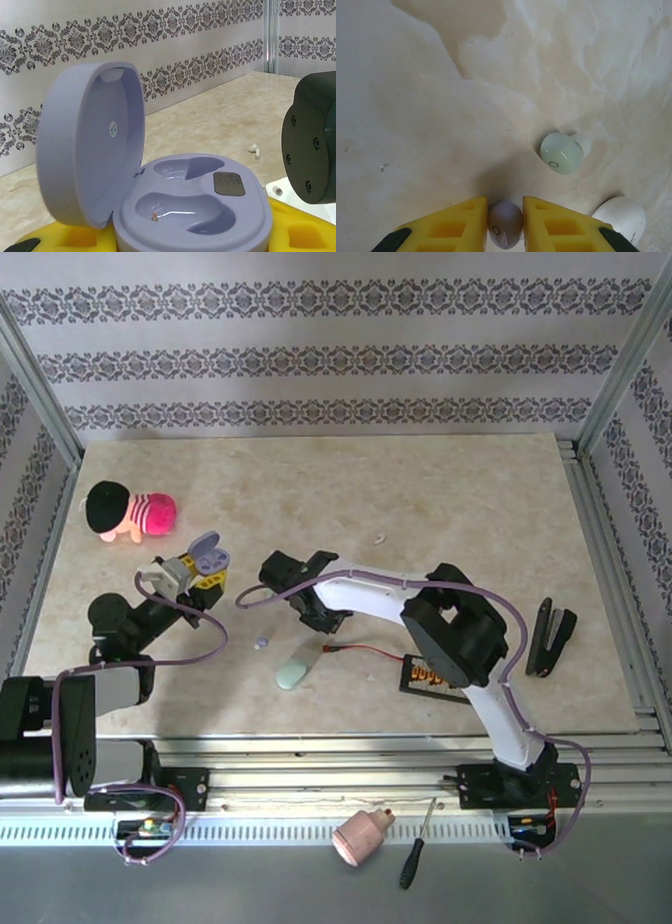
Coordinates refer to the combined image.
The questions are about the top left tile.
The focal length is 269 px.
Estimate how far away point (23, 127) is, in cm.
47.5
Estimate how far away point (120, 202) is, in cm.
7.3
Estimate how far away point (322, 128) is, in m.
0.13
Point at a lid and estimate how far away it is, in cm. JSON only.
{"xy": [89, 139], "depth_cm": 7.2}
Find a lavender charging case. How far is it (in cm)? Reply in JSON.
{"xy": [195, 211], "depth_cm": 7.3}
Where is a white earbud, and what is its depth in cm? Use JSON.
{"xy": [255, 149], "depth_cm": 46.3}
